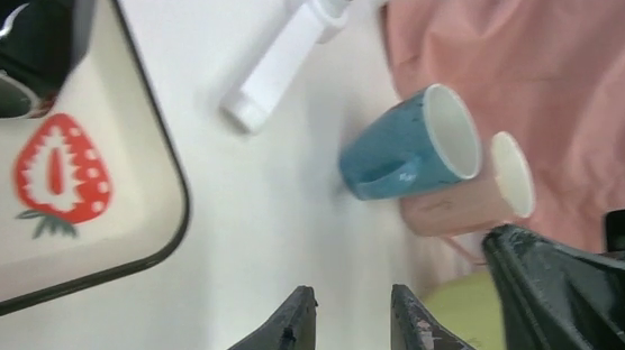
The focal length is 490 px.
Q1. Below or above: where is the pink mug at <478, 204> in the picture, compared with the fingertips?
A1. above

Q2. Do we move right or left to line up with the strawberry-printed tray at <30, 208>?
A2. left

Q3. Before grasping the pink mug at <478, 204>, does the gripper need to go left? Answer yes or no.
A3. no

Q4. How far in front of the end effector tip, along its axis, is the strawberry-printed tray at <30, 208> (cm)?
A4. 7.9cm

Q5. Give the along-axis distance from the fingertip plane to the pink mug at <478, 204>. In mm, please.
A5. 213mm

